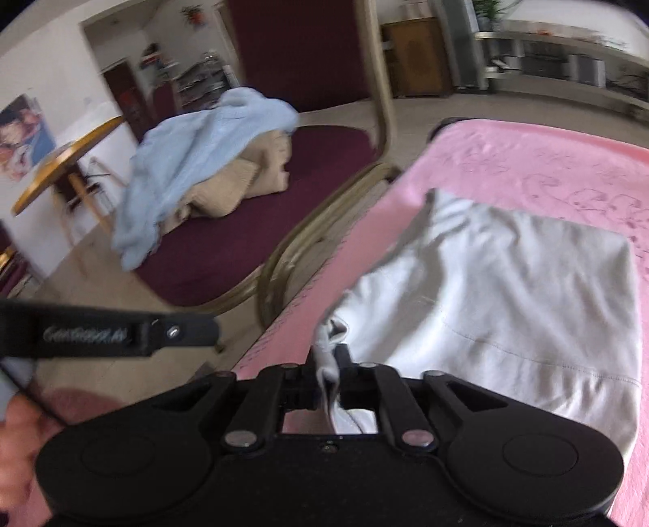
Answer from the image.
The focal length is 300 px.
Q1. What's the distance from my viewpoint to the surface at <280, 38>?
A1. 414 millimetres

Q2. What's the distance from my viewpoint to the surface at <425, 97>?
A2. 1816 millimetres

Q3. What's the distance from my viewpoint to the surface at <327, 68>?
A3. 406 millimetres

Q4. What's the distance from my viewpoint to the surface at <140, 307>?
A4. 1104 millimetres

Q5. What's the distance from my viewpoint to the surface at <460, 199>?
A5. 248 millimetres

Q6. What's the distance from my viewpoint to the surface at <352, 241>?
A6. 294 millimetres

